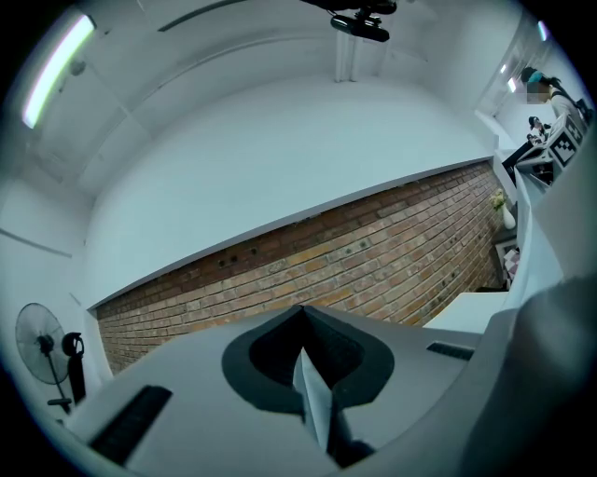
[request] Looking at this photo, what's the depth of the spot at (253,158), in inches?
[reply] I'd estimate 26.8 inches.
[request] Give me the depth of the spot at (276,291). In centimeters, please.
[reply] It's 63.7 centimeters away.
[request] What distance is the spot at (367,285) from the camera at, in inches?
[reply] 24.3 inches from the camera.
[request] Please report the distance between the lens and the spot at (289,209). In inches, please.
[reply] Roughly 23.2 inches from the viewpoint.
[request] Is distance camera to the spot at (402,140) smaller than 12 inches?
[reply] no
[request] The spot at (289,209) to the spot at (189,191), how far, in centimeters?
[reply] Just about 59.5 centimeters.
